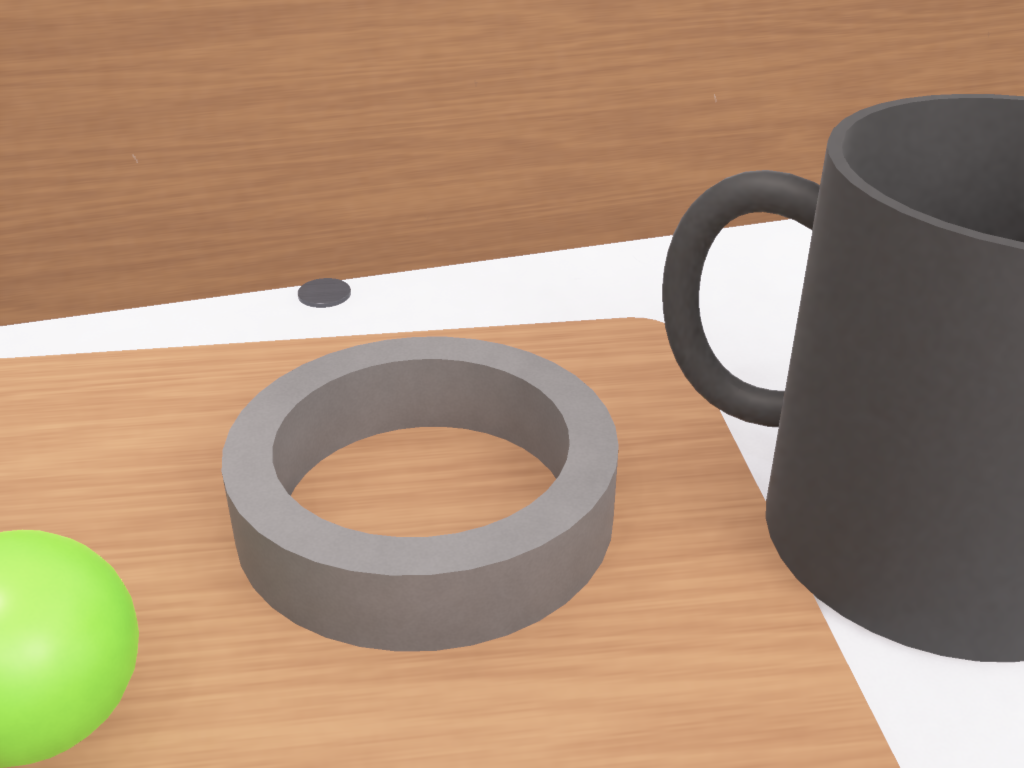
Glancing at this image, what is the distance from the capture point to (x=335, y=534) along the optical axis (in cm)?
24.7

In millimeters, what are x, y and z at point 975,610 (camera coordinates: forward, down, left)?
(239, 50, -103)

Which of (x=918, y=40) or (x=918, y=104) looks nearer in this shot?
(x=918, y=104)

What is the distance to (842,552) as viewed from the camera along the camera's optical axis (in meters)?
0.252

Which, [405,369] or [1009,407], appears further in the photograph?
[405,369]

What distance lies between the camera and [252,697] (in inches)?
9.39

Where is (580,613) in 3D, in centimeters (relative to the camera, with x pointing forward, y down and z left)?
(26.0, 5.5, -1.6)

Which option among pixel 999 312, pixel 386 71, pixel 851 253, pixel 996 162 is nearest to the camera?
pixel 999 312

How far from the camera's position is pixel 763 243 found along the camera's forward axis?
431mm

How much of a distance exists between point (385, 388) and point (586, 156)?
0.474 meters

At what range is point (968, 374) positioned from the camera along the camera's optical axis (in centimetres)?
21.1

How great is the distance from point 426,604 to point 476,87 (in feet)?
1.700

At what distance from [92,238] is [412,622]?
1.702ft

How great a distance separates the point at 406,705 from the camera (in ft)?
0.777

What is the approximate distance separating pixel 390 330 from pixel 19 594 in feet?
0.616

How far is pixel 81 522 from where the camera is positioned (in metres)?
0.287

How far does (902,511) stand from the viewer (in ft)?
0.769
